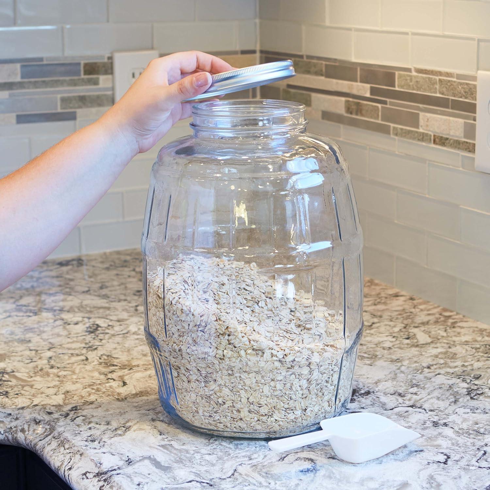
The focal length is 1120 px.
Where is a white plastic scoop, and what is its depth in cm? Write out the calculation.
Position in the image: (352, 437)
Edge pixels: (268, 443), (418, 434)
Size in the image = sqrt((418 - 268)^2 + (443 - 434)^2) = 150 px
Real size ≈ 14.9 cm
Distance = focal length * real size / size in the image = 1120 * 14.9 / 150 = 111.3 cm
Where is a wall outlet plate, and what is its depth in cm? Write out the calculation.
Position in the image: (129, 68)
Edge pixels: (114, 101), (147, 49)
Size in the image = sqrt((147 - 114)^2 + (101 - 49)^2) = 62 px
Real size ≈ 9.9 cm
Distance = focal length * real size / size in the image = 1120 * 9.9 / 62 = 178.8 cm
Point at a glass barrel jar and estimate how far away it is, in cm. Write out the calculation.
Position in the image: (252, 273)
Edge pixels: (249, 99), (256, 435)
Size in the image = sqrt((256 - 249)^2 + (435 - 99)^2) = 336 px
Real size ≈ 34.3 cm
Distance = focal length * real size / size in the image = 1120 * 34.3 / 336 = 114.3 cm
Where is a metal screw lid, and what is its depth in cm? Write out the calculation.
Position in the image: (247, 78)
Edge pixels: (184, 101), (292, 66)
Size in the image = sqrt((292 - 184)^2 + (101 - 66)^2) = 114 px
Real size ≈ 11.3 cm
Distance = focal length * real size / size in the image = 1120 * 11.3 / 114 = 111.0 cm
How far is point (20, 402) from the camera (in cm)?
124.6
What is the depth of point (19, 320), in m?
1.510
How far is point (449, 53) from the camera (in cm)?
145.1
